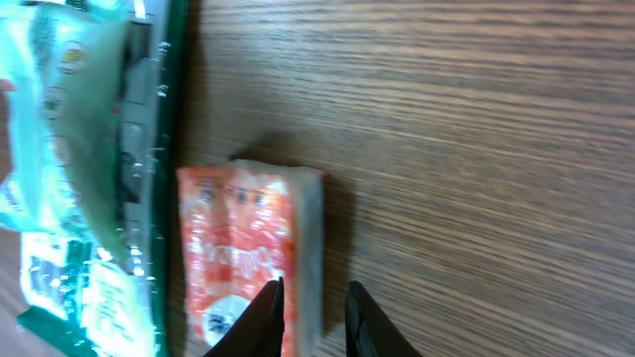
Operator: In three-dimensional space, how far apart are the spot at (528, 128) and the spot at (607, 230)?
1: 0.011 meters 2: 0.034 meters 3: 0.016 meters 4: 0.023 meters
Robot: 2
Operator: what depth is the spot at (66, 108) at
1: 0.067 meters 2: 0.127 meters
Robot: 2
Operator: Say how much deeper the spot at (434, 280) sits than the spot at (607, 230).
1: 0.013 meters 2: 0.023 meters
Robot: 2
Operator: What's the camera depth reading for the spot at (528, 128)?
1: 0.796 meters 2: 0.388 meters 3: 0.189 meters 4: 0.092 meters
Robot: 4
